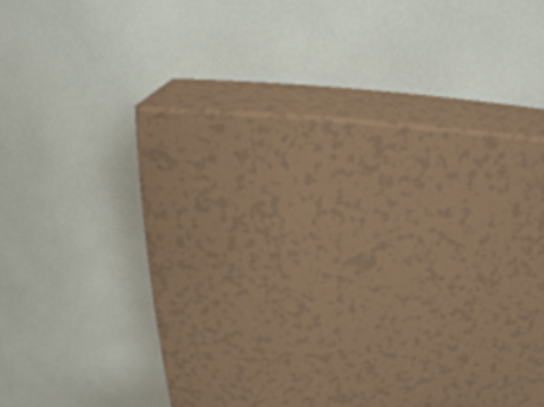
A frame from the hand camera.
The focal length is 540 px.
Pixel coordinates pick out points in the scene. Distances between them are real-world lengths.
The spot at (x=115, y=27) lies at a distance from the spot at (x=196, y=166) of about 44 mm.
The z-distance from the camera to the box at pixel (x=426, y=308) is 110 mm.
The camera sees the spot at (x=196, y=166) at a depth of 103 mm.
